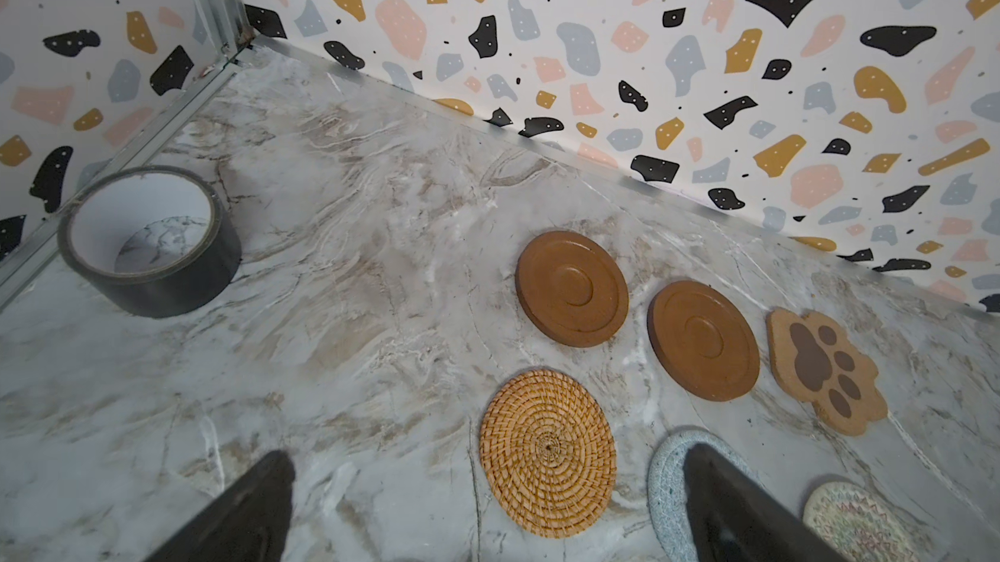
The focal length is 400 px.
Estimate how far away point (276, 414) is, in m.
0.28
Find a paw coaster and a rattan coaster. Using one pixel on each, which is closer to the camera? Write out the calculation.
Paw coaster: pixel (821, 370), depth ≈ 39.4 cm
Rattan coaster: pixel (546, 431), depth ≈ 30.6 cm
Depths: 30.6 < 39.4
Closer to the camera: rattan coaster
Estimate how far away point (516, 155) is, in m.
0.46
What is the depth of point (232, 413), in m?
0.27
